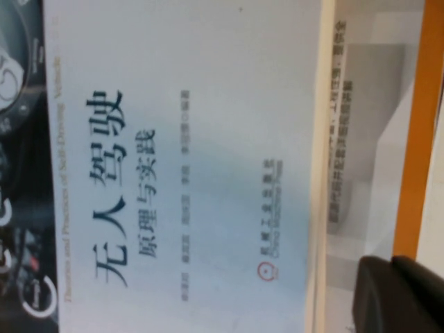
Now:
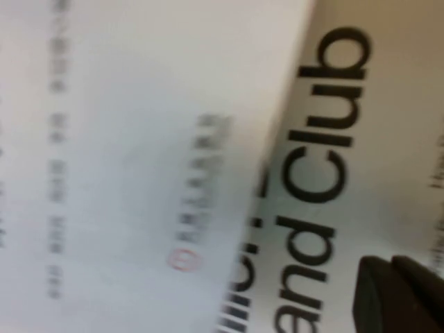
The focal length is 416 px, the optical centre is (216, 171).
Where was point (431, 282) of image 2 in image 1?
on the gripper
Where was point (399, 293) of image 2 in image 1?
on the gripper
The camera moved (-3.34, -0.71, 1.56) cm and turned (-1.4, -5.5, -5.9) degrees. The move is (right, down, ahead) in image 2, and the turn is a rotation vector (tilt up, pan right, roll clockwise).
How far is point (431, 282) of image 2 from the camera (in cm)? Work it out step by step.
Match in image 1: it moves with the camera, so can't triangulate
Estimated depth ≈ 9.7 cm
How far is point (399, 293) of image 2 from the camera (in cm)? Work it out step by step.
Match in image 1: it moves with the camera, so can't triangulate
Estimated depth ≈ 9.2 cm
